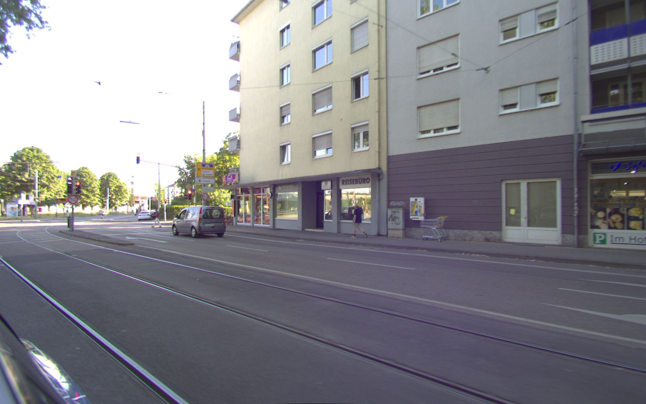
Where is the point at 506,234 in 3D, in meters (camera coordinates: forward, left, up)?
(13.27, -7.44, -1.28)

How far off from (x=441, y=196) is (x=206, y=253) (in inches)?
403

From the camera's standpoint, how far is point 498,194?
1336cm

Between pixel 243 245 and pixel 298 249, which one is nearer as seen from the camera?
pixel 298 249

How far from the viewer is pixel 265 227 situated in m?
25.5

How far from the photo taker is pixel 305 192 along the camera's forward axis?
2217 centimetres

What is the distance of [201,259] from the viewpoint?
36.7 ft

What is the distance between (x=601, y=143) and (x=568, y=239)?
3335 millimetres

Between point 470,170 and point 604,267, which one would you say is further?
point 470,170

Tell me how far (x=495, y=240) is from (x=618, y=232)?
12.1ft

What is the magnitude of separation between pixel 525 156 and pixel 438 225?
4116 millimetres

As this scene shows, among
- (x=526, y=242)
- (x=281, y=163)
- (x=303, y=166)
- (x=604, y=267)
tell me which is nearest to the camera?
(x=604, y=267)

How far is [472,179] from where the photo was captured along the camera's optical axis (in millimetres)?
14015

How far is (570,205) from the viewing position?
11839mm

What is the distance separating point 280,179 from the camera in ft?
78.0

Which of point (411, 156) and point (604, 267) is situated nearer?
point (604, 267)

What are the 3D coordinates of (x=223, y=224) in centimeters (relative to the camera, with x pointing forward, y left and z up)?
(1924, 540, -132)

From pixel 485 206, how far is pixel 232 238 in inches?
584

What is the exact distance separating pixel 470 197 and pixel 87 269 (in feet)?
45.0

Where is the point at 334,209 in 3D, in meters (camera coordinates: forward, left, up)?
(19.44, -0.98, -0.46)

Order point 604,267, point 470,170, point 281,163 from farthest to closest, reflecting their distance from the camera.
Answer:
point 281,163
point 470,170
point 604,267

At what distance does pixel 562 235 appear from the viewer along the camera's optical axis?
39.6 ft

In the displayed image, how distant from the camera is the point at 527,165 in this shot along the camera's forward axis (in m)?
12.7
